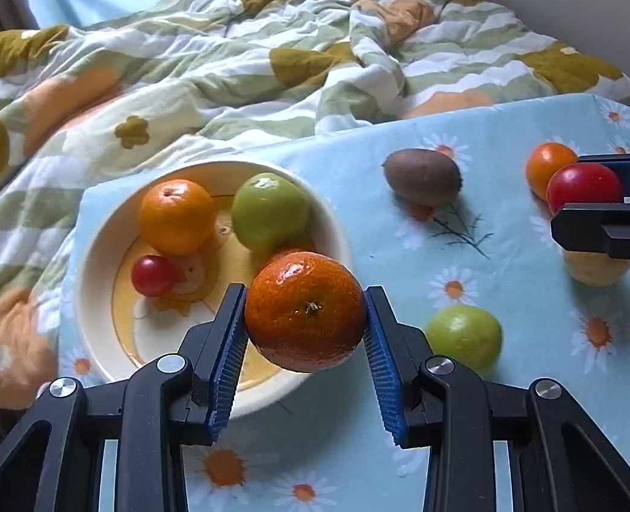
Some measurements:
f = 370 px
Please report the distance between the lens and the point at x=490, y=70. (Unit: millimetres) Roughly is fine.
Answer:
The camera is separated from the point at x=490, y=70 by 633 millimeters.
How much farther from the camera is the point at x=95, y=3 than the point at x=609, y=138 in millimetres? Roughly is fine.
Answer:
Compared with the point at x=609, y=138, the point at x=95, y=3 is farther from the lens by 651 millimeters.
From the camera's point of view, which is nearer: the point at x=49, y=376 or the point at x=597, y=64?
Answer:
Comparing the point at x=49, y=376 and the point at x=597, y=64, the smaller distance from the camera belongs to the point at x=49, y=376.
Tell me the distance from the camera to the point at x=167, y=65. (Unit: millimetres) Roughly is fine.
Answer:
In this image, the depth of the point at x=167, y=65 is roughly 702 millimeters.
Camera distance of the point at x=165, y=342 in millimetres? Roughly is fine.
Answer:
From where the picture was taken, the point at x=165, y=342 is about 239 millimeters away.
